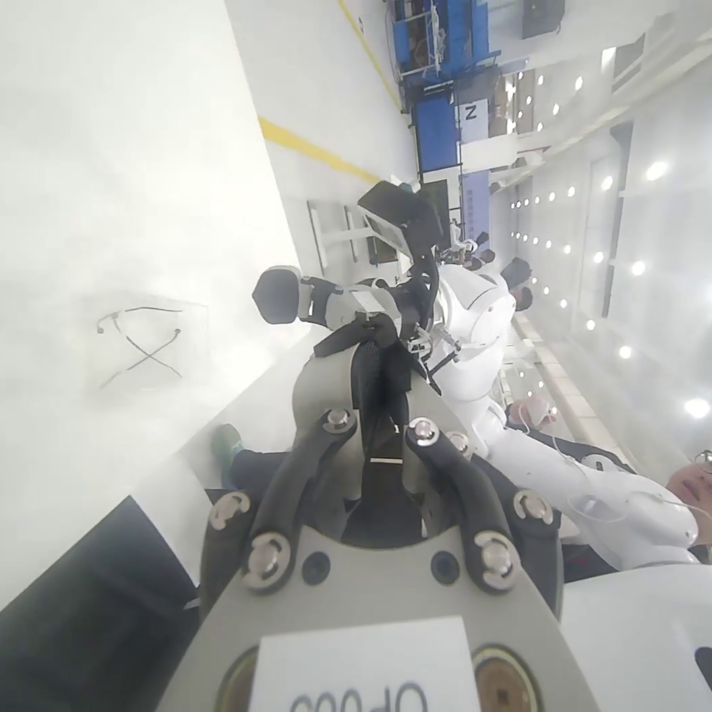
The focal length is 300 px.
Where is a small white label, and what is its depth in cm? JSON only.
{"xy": [415, 666], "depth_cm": 4.6}
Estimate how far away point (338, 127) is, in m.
2.669
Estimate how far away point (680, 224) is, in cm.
412.5
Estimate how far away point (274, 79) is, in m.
1.812
